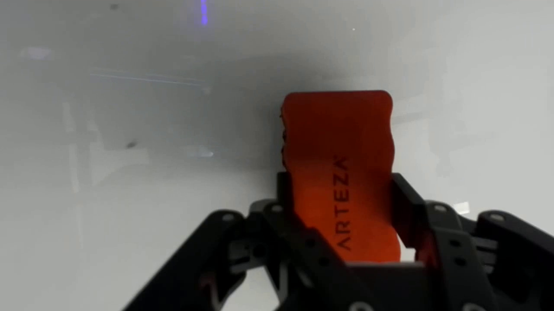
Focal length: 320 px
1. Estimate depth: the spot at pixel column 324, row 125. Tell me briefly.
The spot at pixel column 324, row 125 lies at roughly 154 millimetres from the camera.
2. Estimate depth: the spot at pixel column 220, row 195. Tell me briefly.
The spot at pixel column 220, row 195 lies at roughly 204 millimetres from the camera.
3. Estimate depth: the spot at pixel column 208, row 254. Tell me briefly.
The spot at pixel column 208, row 254 lies at roughly 97 millimetres from the camera.
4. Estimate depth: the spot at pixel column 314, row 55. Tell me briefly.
The spot at pixel column 314, row 55 lies at roughly 195 millimetres from the camera.
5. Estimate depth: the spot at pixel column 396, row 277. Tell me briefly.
The spot at pixel column 396, row 277 lies at roughly 91 millimetres from the camera.
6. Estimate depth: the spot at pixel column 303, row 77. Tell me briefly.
The spot at pixel column 303, row 77 lies at roughly 197 millimetres from the camera.
